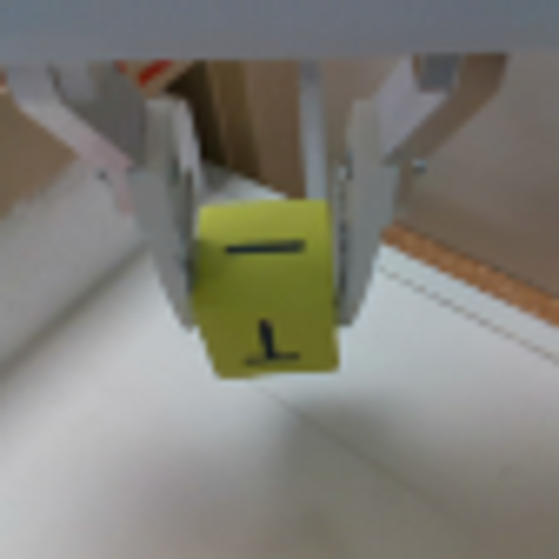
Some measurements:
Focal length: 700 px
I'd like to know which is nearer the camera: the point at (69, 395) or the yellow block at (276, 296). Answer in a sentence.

Comparing the point at (69, 395) and the yellow block at (276, 296), the smaller distance from the camera belongs to the yellow block at (276, 296).

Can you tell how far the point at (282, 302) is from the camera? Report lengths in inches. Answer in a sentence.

Looking through the camera, the point at (282, 302) is about 8.3 inches away.

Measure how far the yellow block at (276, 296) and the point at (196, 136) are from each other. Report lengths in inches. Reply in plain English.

Straight-line distance, the yellow block at (276, 296) to the point at (196, 136): 7.2 inches.

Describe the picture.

A grey robot gripper holds a yellow block with black markings above a white surface, with brown areas in the background.

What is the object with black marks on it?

It is a yellow block.

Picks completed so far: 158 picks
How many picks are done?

158 picks

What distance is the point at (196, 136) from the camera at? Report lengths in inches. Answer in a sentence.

The depth of the point at (196, 136) is 14.4 inches.

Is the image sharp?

No, it's blurry.

